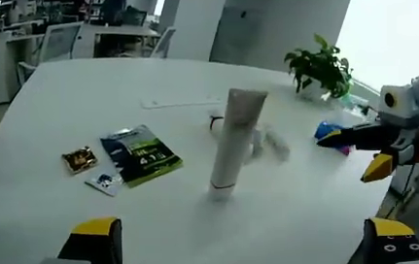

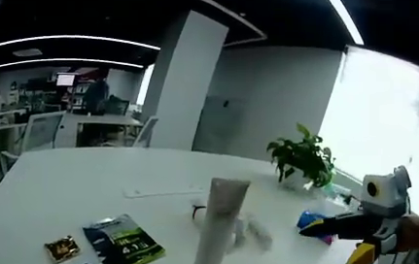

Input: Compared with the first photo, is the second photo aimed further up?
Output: Yes
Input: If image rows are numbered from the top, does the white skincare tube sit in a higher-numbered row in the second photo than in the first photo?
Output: Yes
